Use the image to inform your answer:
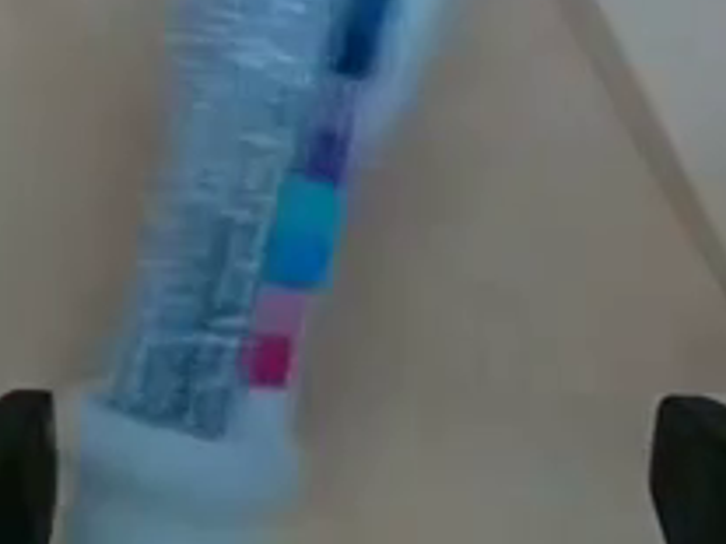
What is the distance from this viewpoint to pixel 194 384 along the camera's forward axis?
0.291 ft

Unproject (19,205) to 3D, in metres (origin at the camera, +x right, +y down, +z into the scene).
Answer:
(-0.034, -0.006, 0.108)

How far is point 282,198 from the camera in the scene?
0.286ft

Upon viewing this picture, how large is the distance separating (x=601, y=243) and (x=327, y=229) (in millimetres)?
36

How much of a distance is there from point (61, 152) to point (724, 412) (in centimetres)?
6.6

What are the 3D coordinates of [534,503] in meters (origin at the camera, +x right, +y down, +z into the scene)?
(0.017, 0.024, 0.121)

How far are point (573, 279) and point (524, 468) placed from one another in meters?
0.02

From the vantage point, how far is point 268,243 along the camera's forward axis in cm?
8.7

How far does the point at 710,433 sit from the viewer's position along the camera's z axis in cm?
9.9

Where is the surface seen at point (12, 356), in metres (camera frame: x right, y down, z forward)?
(-0.035, 0.008, 0.111)

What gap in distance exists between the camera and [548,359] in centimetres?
11.7

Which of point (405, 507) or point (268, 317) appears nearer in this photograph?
point (268, 317)

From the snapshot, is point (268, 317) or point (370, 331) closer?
point (268, 317)

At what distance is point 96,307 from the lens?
11.1cm

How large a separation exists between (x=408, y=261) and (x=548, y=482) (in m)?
0.03

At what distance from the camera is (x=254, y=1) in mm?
87

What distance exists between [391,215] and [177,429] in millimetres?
33

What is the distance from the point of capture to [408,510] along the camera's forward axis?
0.12 m

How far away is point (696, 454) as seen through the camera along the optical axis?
4.00 inches
